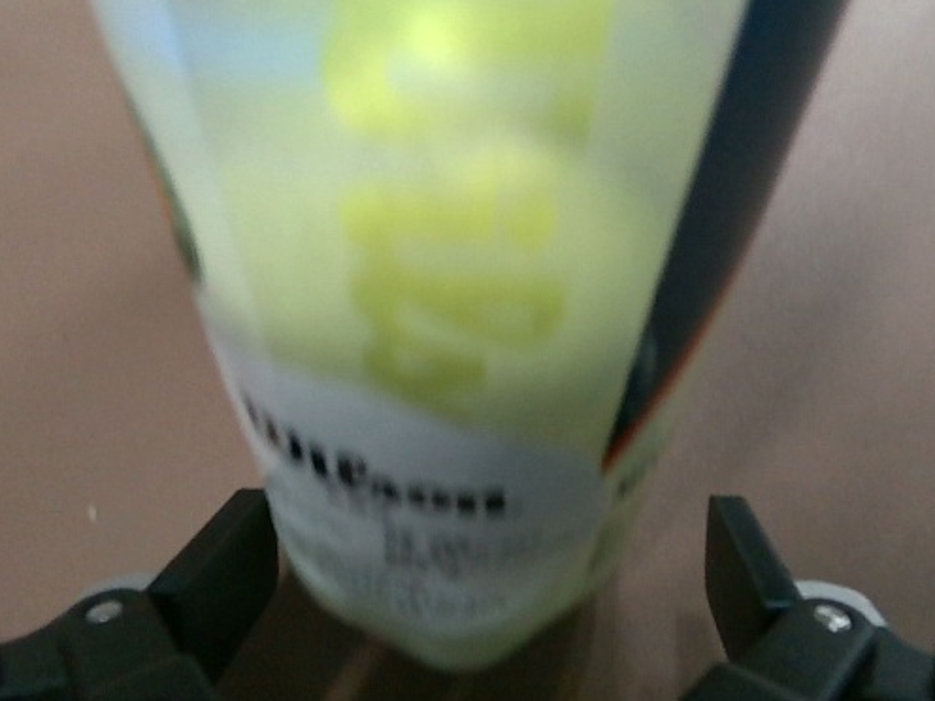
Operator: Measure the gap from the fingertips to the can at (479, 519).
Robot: 7.0 cm
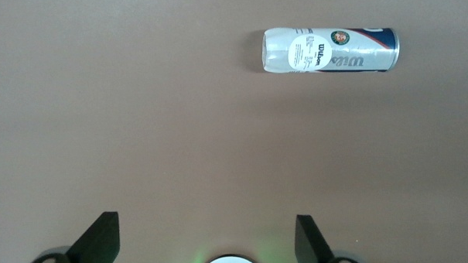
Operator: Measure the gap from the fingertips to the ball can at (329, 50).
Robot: 39.6 cm
